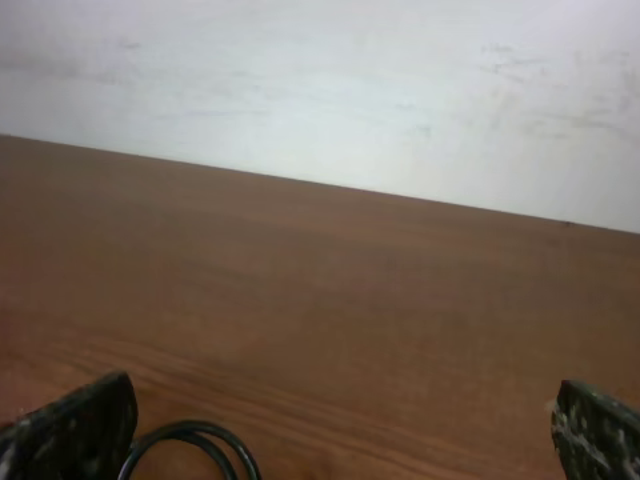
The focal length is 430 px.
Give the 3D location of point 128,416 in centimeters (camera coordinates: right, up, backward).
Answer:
(-4.1, -3.8, -9.5)

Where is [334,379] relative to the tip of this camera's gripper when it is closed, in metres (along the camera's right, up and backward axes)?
(0.005, -0.070, -0.231)

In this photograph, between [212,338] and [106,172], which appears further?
[106,172]

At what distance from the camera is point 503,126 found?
53.9 cm

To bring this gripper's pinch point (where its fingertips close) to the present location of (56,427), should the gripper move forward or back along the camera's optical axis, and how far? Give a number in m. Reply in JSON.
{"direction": "back", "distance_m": 0.022}

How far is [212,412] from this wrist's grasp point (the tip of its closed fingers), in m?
0.234

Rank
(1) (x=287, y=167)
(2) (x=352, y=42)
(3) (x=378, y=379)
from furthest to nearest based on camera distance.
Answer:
(1) (x=287, y=167)
(2) (x=352, y=42)
(3) (x=378, y=379)

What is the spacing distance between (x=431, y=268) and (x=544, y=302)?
11.7cm

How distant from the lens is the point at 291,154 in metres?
0.655

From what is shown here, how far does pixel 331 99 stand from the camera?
595 mm

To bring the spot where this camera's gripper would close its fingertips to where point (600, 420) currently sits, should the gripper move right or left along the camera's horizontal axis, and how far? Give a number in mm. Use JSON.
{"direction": "right", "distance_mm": 45}

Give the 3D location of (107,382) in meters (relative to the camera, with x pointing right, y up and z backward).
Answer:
(-0.042, -0.028, -0.088)

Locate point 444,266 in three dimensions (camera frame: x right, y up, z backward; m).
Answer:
(0.137, -0.029, -0.467)

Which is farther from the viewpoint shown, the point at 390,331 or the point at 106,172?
the point at 106,172

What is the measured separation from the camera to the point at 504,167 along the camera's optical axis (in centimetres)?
56.3

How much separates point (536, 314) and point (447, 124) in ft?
0.917

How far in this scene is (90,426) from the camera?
81mm

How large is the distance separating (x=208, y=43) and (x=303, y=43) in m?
0.141

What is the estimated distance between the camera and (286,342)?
0.360 metres

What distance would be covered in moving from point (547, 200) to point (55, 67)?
77.9 cm

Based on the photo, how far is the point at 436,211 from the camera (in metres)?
0.586

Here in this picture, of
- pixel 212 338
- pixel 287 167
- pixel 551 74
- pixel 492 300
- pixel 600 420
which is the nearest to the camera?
pixel 600 420

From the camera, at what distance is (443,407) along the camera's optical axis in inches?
11.89

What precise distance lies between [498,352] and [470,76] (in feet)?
1.139

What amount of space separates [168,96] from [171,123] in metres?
0.041

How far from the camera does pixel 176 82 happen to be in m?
0.659

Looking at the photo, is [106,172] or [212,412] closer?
[212,412]
